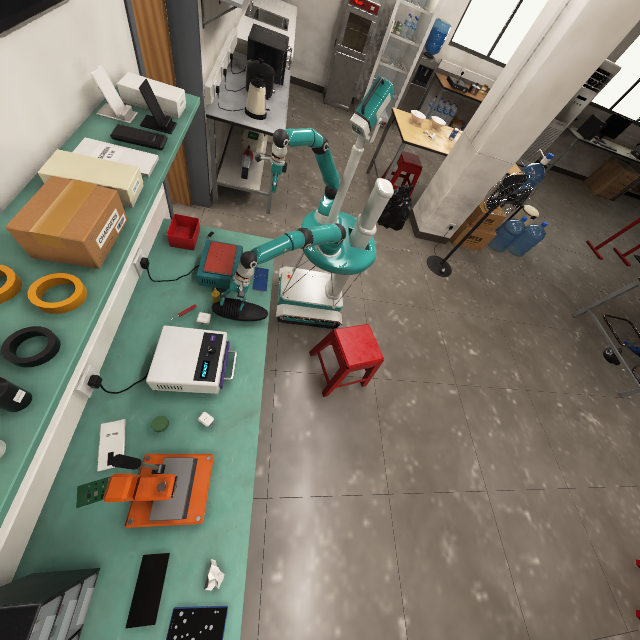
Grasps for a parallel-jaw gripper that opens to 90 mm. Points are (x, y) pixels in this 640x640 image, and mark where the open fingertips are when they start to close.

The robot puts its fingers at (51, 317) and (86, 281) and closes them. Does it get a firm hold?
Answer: Yes

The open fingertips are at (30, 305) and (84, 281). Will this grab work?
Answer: Yes

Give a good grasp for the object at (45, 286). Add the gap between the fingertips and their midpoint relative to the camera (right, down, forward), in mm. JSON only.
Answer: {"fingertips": [[31, 307], [86, 284]], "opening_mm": 90, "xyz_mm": [-491, -46, 520]}

